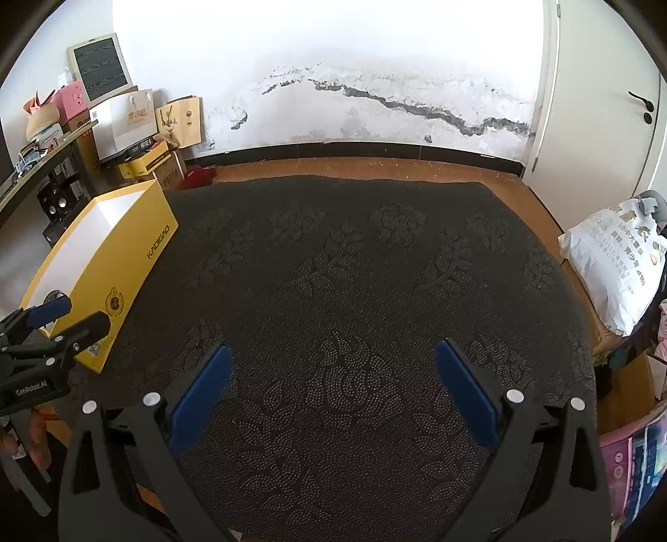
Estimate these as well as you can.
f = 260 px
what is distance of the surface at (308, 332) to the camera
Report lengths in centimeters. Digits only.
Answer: 27.0
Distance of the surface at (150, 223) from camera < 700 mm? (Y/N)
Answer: Y.
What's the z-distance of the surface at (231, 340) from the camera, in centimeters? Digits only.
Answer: 26.6
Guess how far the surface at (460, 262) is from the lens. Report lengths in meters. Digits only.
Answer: 0.327
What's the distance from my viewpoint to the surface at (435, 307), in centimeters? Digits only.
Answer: 28.3
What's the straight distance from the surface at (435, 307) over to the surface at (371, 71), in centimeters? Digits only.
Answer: 145.3
